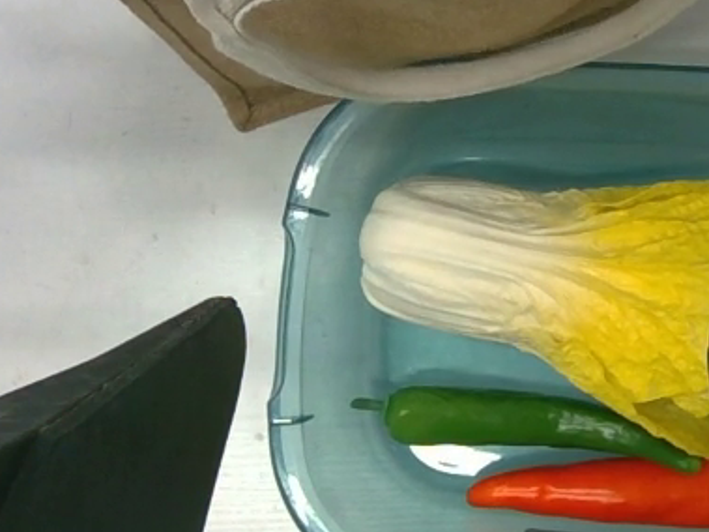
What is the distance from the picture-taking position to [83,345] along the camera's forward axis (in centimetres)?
51.0

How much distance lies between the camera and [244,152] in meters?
0.491

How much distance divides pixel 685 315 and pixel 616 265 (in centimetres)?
3.8

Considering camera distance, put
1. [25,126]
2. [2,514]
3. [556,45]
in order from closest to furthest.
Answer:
[2,514], [556,45], [25,126]

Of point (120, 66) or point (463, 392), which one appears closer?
point (463, 392)

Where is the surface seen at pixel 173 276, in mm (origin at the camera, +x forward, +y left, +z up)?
(499, 103, -5)

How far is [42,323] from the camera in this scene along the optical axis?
0.515 metres

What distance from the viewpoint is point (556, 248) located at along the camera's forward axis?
14.40 inches

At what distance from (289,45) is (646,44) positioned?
25.9 cm

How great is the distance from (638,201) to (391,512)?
0.202 m

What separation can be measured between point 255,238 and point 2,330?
161 mm

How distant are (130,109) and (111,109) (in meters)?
0.012

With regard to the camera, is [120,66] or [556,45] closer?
[556,45]

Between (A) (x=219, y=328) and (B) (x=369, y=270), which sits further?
(B) (x=369, y=270)

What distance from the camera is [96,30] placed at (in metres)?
0.513

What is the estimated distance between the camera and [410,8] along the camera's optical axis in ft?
0.784

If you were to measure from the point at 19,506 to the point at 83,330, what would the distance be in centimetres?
44.3

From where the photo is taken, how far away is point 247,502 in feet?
1.594

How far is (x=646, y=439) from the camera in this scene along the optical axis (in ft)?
1.308

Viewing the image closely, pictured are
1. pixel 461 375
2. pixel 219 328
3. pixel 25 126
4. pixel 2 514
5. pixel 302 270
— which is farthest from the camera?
pixel 25 126

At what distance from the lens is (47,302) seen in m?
0.515

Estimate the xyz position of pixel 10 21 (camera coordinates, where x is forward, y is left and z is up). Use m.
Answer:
(0.525, 0.207, 0.150)

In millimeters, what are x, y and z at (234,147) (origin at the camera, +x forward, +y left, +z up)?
(492, 68, 71)
